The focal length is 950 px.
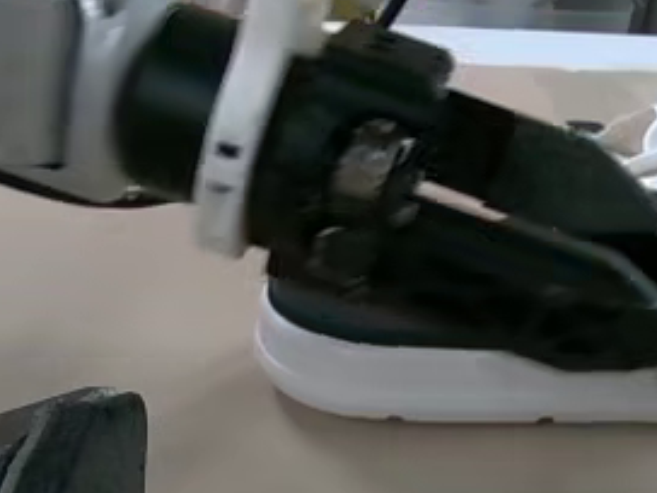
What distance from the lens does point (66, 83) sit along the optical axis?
0.225m

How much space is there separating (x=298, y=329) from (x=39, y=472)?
0.189 meters

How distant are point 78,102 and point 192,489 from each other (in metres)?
0.099

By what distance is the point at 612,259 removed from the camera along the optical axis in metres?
0.211

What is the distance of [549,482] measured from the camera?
0.241 meters

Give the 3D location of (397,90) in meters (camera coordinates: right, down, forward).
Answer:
(0.015, -0.034, 0.211)

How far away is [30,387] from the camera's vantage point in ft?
0.909

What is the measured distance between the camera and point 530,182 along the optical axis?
23.7 cm

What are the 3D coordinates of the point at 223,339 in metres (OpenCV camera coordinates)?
(-0.034, 0.031, 0.305)

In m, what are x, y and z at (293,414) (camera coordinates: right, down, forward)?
(-0.010, 0.048, 0.269)

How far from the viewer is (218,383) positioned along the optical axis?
282 mm

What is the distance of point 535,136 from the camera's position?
23.7cm

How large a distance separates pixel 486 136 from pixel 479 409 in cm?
7.7

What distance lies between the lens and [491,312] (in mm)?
212

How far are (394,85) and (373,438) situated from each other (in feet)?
0.330

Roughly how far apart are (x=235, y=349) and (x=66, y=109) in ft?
0.332

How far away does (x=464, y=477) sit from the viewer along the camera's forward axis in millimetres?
244

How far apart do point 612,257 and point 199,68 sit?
10.3 centimetres
